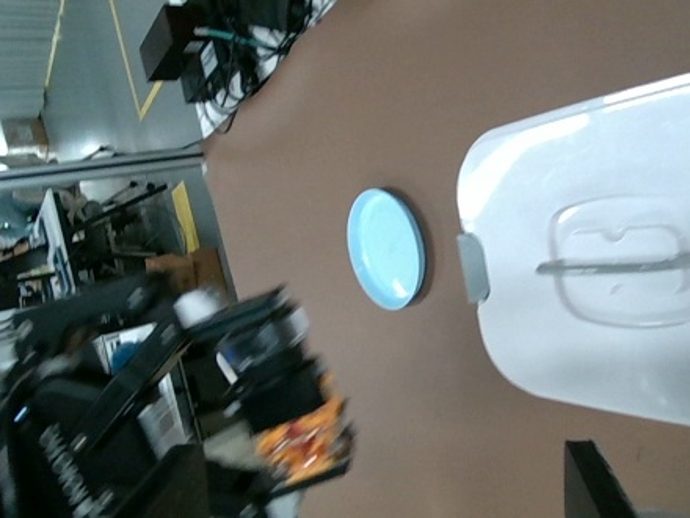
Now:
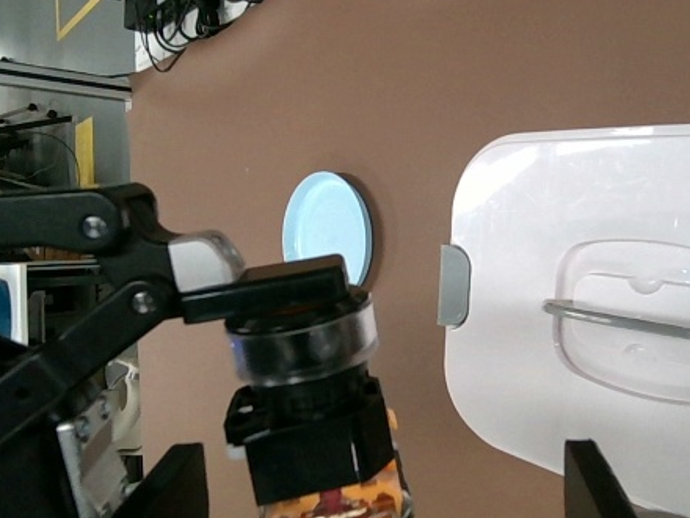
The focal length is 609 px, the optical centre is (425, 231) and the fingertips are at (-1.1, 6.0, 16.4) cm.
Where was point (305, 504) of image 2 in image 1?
[279, 431]
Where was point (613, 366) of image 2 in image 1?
[606, 307]
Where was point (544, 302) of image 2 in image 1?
[541, 265]
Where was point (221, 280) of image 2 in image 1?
[208, 314]
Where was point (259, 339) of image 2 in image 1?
[239, 343]
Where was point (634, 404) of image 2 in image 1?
[628, 335]
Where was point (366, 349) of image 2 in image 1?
[300, 335]
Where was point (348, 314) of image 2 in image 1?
[285, 317]
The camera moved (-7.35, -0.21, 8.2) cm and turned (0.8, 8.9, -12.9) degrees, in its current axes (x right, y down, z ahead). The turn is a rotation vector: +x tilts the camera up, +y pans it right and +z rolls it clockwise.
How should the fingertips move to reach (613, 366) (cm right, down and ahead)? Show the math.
Match in image 1: (606, 307)
Lens distortion: small
With the camera's turn undone = (606, 307) rotated by (-0.8, -8.9, 12.9) degrees = (486, 340)
Disparity in x = 486 − 613 = -127 px
Pixels from centre = 486 − 425 = 61 px
Depth = (focal length × move right − pixels from centre × move ahead) / disparity = (609 × (-7.35) − 61 × 8.2) / (-127) = (-4476.15 − 500.2) / (-127) = -4976.35 / (-127) = 39.2 cm
Right of the camera = (x − centre x) × depth / focal length = (613 − 425) × 39.2 / 609 = 12.1 cm
Down from the camera = (y − centre y) × depth / focal length = (366 − 231) × 39.2 / 609 = 8.7 cm
From the fingertips = (right, down, depth) − fingertips = (12.1, 8.7, 39.2) − (-1.1, 6.0, 16.4) = (13.2, 2.7, 22.8) cm
Between the fingers? no
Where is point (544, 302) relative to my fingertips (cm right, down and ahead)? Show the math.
Match in image 1: (541, 265)
Lens distortion: small
With the camera's turn undone = (541, 265) rotated by (-0.8, -8.9, 12.9) degrees = (435, 287)
Disparity in x = 435 − 544 = -109 px
Pixels from centre = 435 − 425 = 10 px
Depth = (focal length × move right − pixels from centre × move ahead) / disparity = (609 × (-7.35) − 10 × 8.2) / (-109) = (-4476.15 − 82) / (-109) = -4558.15 / (-109) = 41.8 cm
Right of the camera = (x − centre x) × depth / focal length = (544 − 425) × 41.8 / 609 = 8.2 cm
Down from the camera = (y − centre y) × depth / focal length = (302 − 231) × 41.8 / 609 = 4.9 cm
From the fingertips = (right, down, depth) − fingertips = (8.2, 4.9, 41.8) − (-1.1, 6.0, 16.4) = (9.3, -1.1, 25.4) cm
Between the fingers? no
